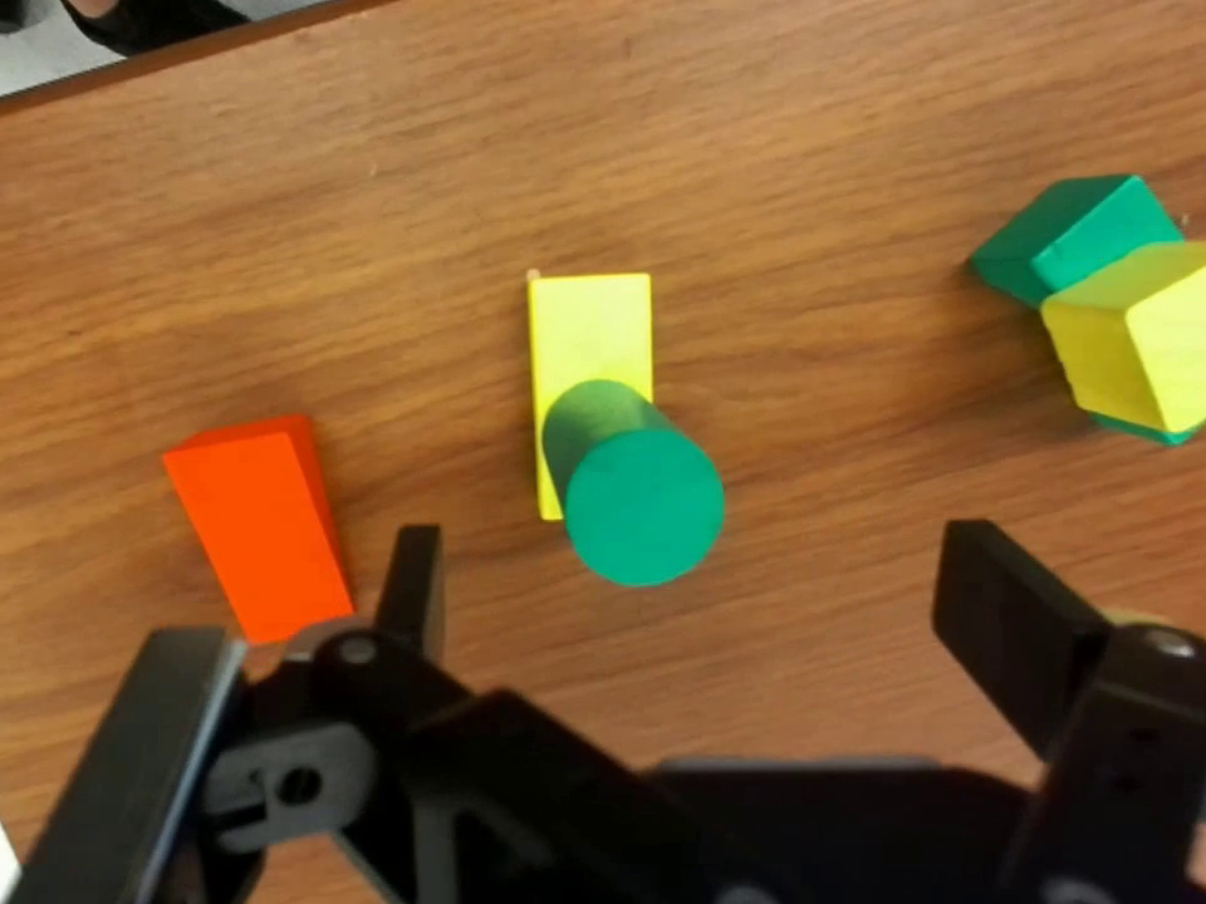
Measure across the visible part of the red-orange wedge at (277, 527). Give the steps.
Actual size ≈ 3.2 cm
Edge pixels: (202, 547), (332, 513)
Apparent size = sqrt((332 - 202)^2 + (547 - 513)^2) = 134 px
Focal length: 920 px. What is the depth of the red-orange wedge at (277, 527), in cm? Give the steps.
Distance from the camera = focal length * actual size / apparent size = 920 * 3.2 / 134 = 22.0 cm
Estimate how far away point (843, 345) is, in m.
0.238
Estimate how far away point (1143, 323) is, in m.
0.182
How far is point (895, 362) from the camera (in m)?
0.239
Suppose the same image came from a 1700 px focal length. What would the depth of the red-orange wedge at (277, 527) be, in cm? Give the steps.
Distance from the camera = focal length * actual size / apparent size = 1700 * 3.2 / 134 = 40.6 cm
